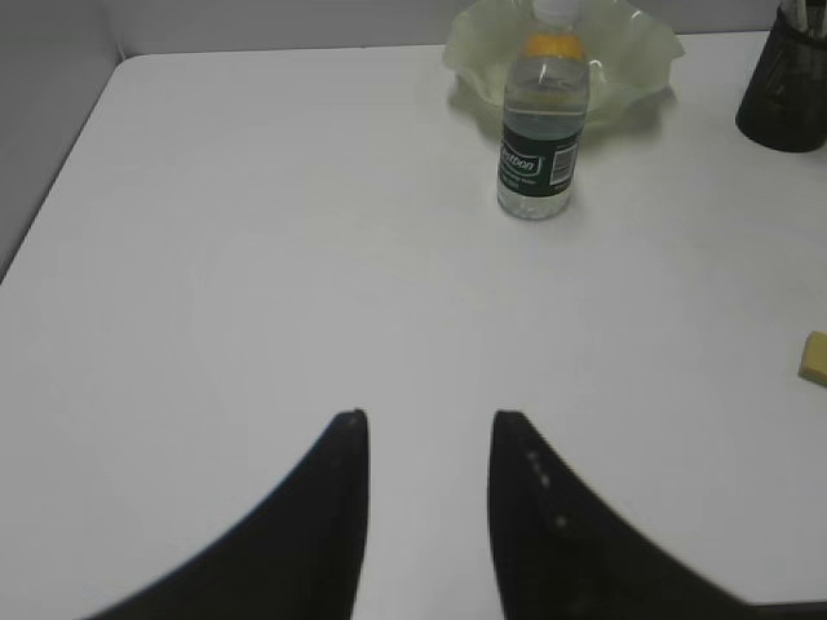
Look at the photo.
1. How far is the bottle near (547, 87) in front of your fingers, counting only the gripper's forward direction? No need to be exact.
13 inches
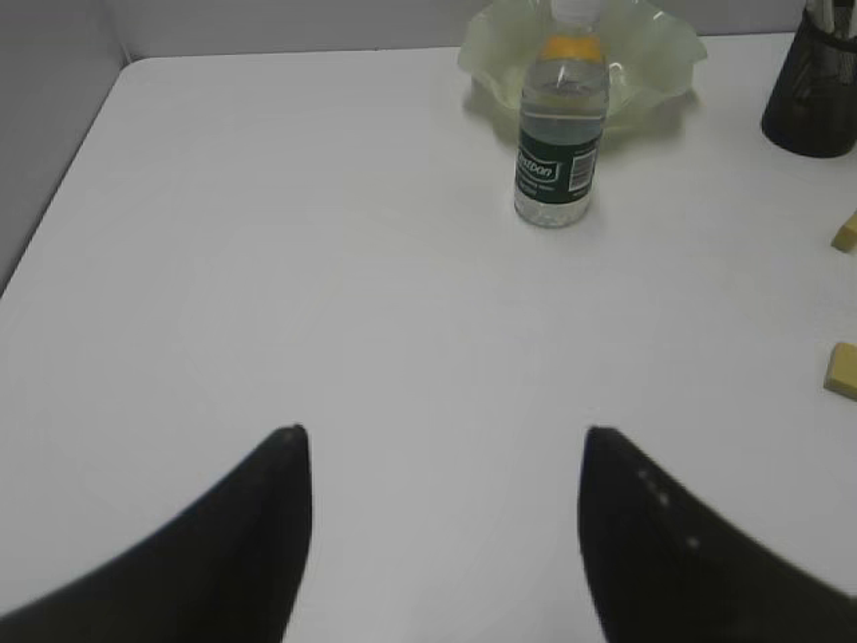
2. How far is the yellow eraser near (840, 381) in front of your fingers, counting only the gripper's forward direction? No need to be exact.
10 inches
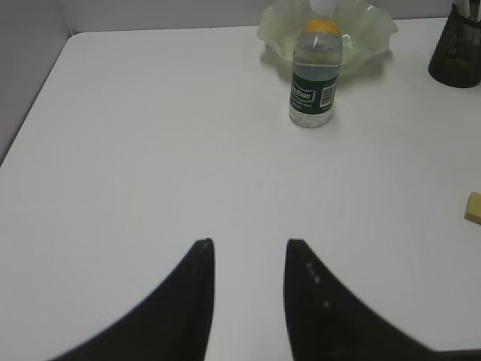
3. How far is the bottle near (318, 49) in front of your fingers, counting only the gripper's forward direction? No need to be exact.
13 inches
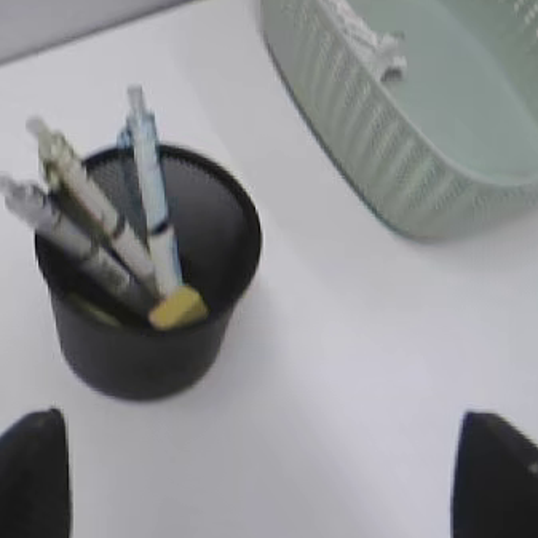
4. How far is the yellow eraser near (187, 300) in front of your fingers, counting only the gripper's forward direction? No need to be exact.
8 inches
